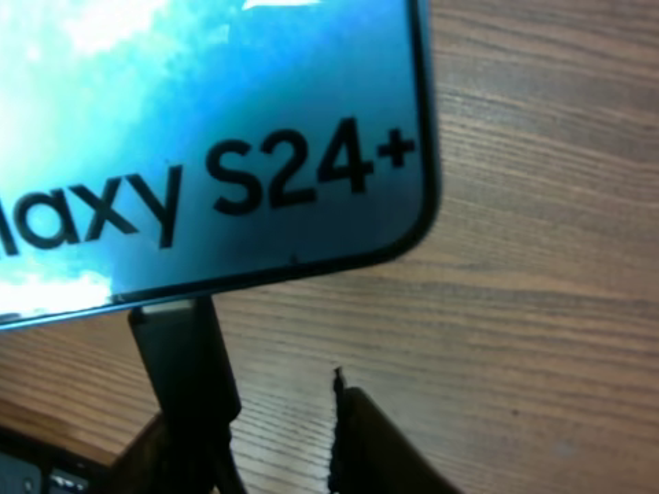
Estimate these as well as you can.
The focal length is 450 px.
Prompt: The charger at [183, 362] — depth? Answer in a sentence.
Response: It's roughly 6.1 cm from the lens.

Prompt: What distance separates the charger at [183, 362] from the phone at [150, 153]? Tell me briefly.
Response: Roughly 3.0 cm.

Prompt: What is the distance between the camera and point [357, 157]? Tell me briefly.
Response: About 5.0 cm.

Prompt: For this image, is the phone at [150, 153] less than 11 cm away from the camera?
Response: Yep.

Prompt: Depth of point [548, 317] from the viewer? Tell me briefly.
Response: Somewhere near 26.7 cm.

Prompt: How far apart, point to point, are point [50, 454] and point [162, 404]? Tell me briefly.
Response: Best guess: 32.1 cm.

